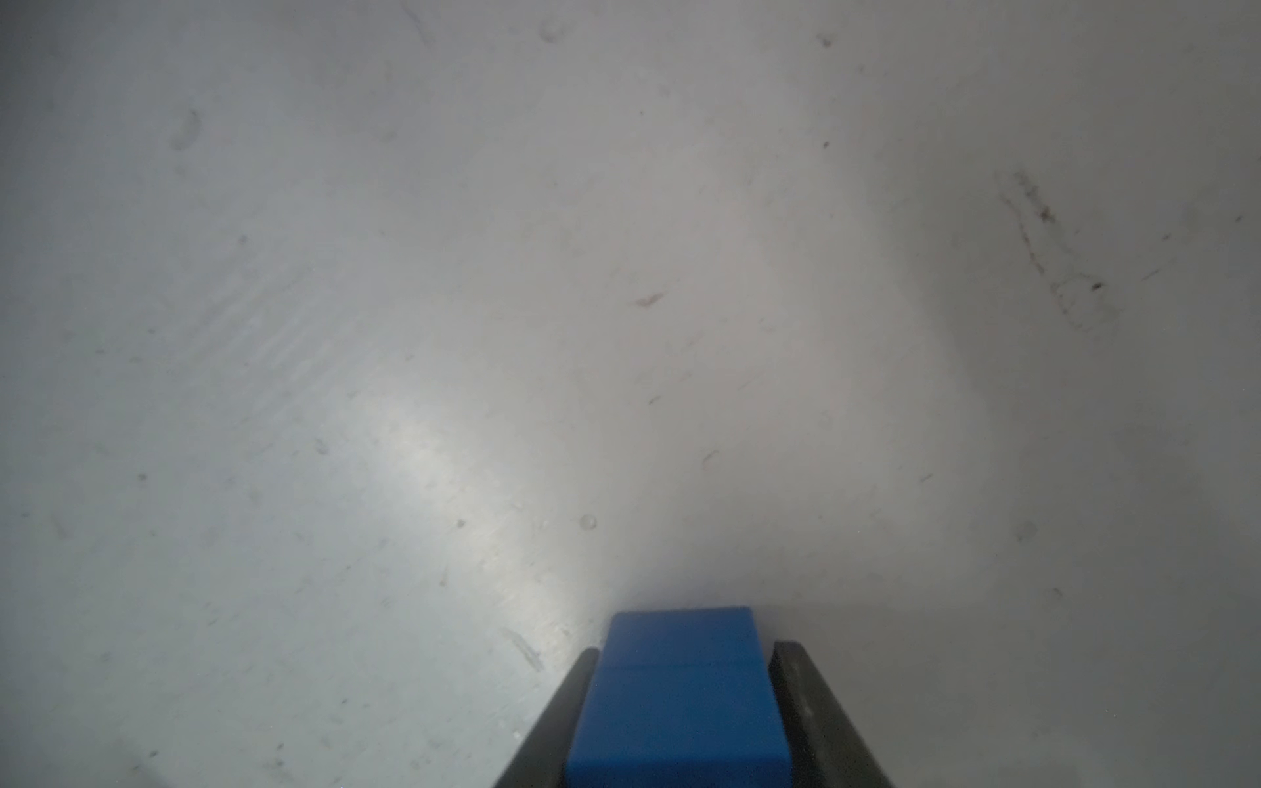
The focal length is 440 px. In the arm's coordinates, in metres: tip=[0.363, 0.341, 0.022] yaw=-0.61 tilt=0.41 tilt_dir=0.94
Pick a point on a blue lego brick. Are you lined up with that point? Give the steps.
Blue lego brick: at (680, 695)
Going straight down, the gripper lands at: (665, 658)
Gap right in the image ≈ 0.000 m
Gap up in the image ≈ 0.006 m (measured parallel to the ground, though from here the point appears below the landing spot)
Image right, in the arm's axes = (cos(yaw), sin(yaw)) = (cos(-0.61), sin(-0.61)) = (0.820, -0.573)
Image up, in the arm's axes = (-sin(yaw), cos(yaw)) = (0.573, 0.820)
Move = gap right × image right + gap up × image up = 0.000 × (0.820, -0.573) + 0.006 × (0.573, 0.820) = (0.003, 0.005) m
Goal = tip + move = (0.363, 0.341) + (0.003, 0.005) = (0.366, 0.346) m
Distance to move = √(0.003² + 0.005²) = 0.006 m
Lined up (within 0.02 m)? 0.006 < 0.02, so yes
